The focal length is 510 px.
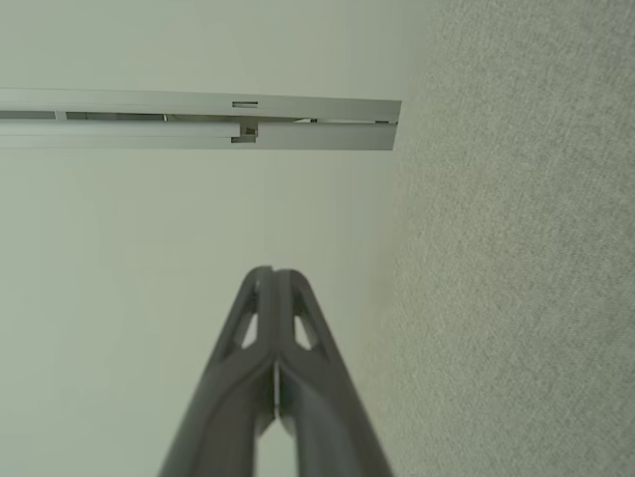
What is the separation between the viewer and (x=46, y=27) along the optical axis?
61.5 cm

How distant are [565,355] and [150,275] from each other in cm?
72.1

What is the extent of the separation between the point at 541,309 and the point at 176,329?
0.768 metres

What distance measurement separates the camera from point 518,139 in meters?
0.233

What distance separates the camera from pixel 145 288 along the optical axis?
2.740 feet

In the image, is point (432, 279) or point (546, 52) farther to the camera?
point (432, 279)

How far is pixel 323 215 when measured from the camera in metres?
0.808

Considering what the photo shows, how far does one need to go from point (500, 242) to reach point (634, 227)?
0.076 meters

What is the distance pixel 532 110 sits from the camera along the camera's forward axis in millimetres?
222

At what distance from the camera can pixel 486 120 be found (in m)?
0.260

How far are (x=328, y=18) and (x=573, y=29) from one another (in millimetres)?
511

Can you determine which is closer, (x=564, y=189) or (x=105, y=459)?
(x=564, y=189)

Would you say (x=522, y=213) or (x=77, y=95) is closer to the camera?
(x=522, y=213)

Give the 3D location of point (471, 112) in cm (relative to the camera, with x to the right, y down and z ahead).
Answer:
(7.9, -6.5, 27.6)

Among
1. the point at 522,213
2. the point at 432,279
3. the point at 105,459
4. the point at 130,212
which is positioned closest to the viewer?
the point at 522,213

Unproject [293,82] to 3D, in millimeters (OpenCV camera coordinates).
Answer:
(-34, -213, 702)

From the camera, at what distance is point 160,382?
0.955 meters

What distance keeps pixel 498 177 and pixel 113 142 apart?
0.568 m

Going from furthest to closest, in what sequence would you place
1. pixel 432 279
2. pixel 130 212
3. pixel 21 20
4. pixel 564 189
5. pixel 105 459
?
1. pixel 105 459
2. pixel 130 212
3. pixel 21 20
4. pixel 432 279
5. pixel 564 189

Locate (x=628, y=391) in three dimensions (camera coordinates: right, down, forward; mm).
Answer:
(98, 49, 174)

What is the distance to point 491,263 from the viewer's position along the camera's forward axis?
25.5cm

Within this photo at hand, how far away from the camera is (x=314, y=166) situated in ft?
2.489

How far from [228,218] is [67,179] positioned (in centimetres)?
24.4
